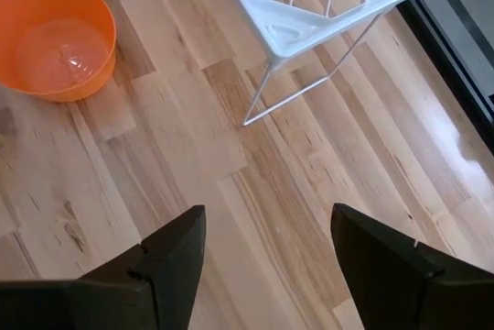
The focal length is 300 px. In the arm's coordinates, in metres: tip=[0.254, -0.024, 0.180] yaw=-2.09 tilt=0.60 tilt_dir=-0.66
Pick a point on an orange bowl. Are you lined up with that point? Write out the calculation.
Orange bowl: at (42, 40)
Going straight down, the gripper lands at: (237, 228)
Gap right in the picture ≈ -0.205 m
Gap up in the picture ≈ 0.187 m
Picture right, in the arm's axes = (cos(yaw), sin(yaw)) = (cos(-2.09), sin(-2.09)) = (-0.496, -0.868)
Picture up, in the arm's axes = (-sin(yaw), cos(yaw)) = (0.868, -0.496)
Move = gap right * picture right + gap up * picture up = -0.205 * (-0.496, -0.868) + 0.187 * (0.868, -0.496) = (0.264, 0.085) m
Goal = tip + move = (0.254, -0.024) + (0.264, 0.085) = (0.518, 0.061) m
Distance to move = sqrt(0.264^2 + 0.085^2) = 0.277 m
Lined up (within 0.02 m)? 0.277 >= 0.02, so no
